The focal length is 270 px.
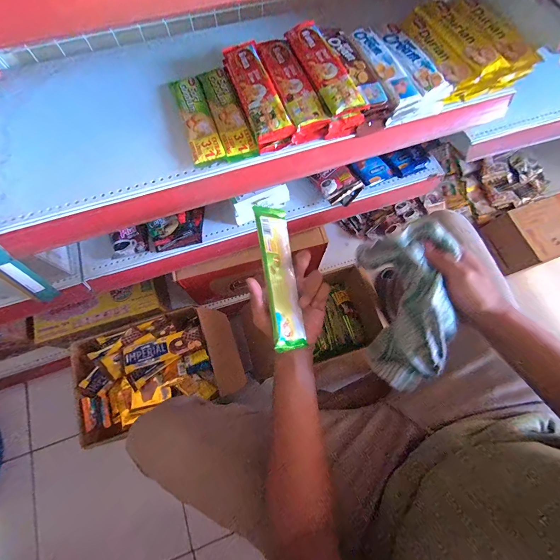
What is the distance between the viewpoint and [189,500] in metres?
0.394

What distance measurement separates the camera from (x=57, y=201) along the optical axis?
397 millimetres

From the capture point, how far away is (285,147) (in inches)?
16.98

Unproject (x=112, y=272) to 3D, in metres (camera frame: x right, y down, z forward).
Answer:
(-0.367, -0.017, 0.597)

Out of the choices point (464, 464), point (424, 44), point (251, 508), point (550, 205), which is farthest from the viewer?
point (550, 205)

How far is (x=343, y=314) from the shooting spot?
93.1 cm

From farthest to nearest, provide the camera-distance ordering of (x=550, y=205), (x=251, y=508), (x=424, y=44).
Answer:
(x=550, y=205), (x=424, y=44), (x=251, y=508)

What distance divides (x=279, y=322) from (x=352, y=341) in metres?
0.639

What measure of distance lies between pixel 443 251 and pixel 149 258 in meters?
0.562

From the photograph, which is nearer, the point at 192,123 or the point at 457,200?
the point at 192,123

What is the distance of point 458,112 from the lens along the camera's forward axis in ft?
1.586

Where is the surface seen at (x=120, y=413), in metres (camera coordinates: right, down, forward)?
(-0.378, 0.317, 0.645)

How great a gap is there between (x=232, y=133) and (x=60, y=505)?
3.954 ft

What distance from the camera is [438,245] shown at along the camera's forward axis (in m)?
0.313

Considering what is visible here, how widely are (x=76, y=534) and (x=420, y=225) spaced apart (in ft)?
4.409

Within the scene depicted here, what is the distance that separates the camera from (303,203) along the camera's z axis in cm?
64.7

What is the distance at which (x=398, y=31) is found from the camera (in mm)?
479

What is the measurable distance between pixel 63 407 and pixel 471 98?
1473mm

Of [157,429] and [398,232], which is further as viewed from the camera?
[398,232]

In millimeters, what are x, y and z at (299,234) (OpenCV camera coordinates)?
(50, -118, 705)

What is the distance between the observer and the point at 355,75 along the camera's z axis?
434 millimetres

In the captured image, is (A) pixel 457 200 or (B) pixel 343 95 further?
(A) pixel 457 200

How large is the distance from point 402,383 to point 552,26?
0.605 metres
